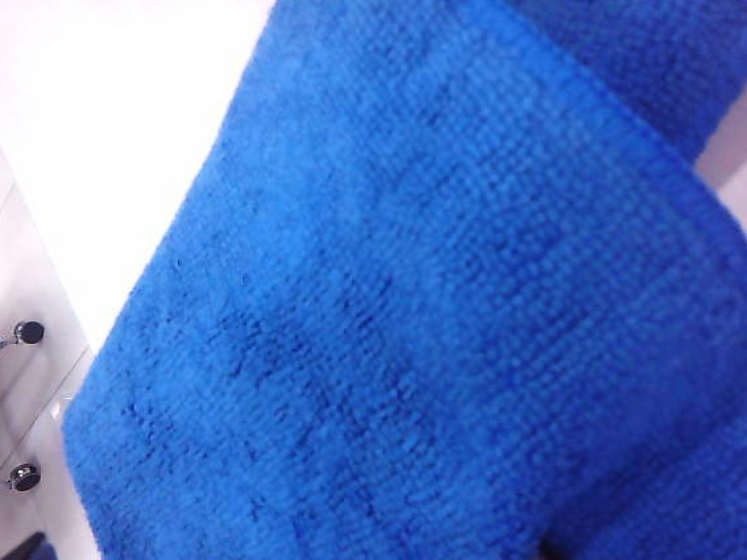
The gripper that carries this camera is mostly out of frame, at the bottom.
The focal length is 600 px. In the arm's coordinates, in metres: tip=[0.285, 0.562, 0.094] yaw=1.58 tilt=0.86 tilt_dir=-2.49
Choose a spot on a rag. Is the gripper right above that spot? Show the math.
Rag: at (413, 348)
Spot straight below the gripper: (355, 513)
Gap right in the image ≈ 0.013 m
Gap up in the image ≈ 0.031 m
Image right, in the arm's axes = (cos(yaw), sin(yaw)) = (cos(1.58), sin(1.58)) = (-0.009, 1.000)
Image up, in the arm's axes = (-sin(yaw), cos(yaw)) = (-1.000, -0.009)
Move = gap right * image right + gap up * image up = 0.013 * (-0.009, 1.000) + 0.031 * (-1.000, -0.009) = (-0.031, 0.013) m
New position = tip + move = (0.285, 0.562) + (-0.031, 0.013) = (0.254, 0.575) m
Length of the move = sqrt((-0.031)^2 + 0.013^2) = 0.034 m
Lined up (within 0.02 m)? 0.034 >= 0.02, so no
